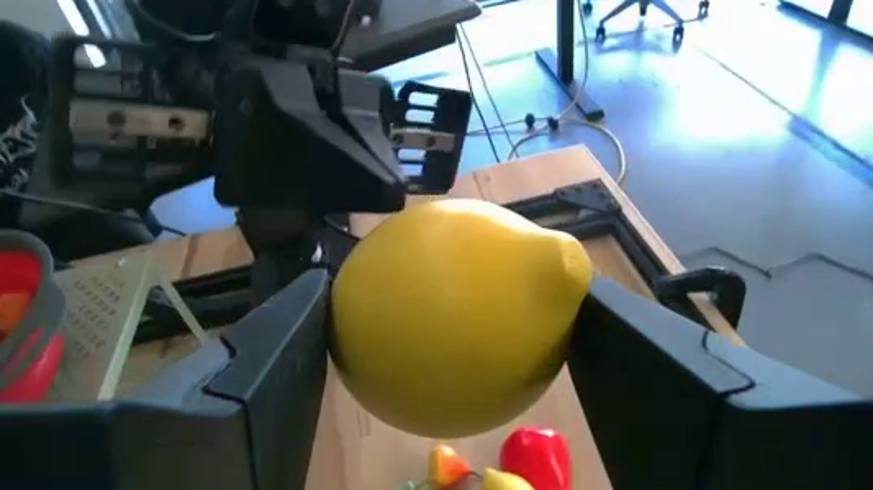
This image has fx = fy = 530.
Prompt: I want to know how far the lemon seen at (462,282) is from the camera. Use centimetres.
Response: The camera is 8.1 cm from the lemon seen at (462,282).

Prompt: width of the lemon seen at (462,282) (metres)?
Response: Around 0.040 m, I'd say.

